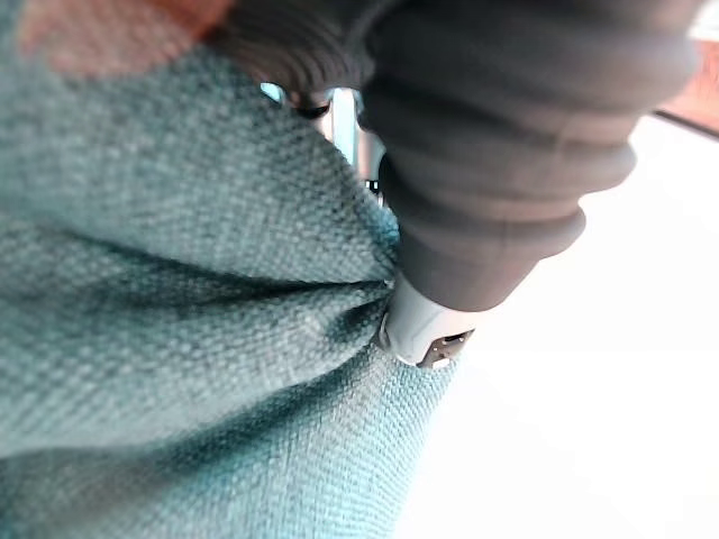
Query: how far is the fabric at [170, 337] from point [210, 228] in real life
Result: About 0.022 m.
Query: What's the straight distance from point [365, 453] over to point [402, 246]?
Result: Around 0.062 m, point to point.
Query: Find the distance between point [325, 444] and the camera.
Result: Depth: 0.088 m.
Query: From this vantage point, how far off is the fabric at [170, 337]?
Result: That's 0.063 m.
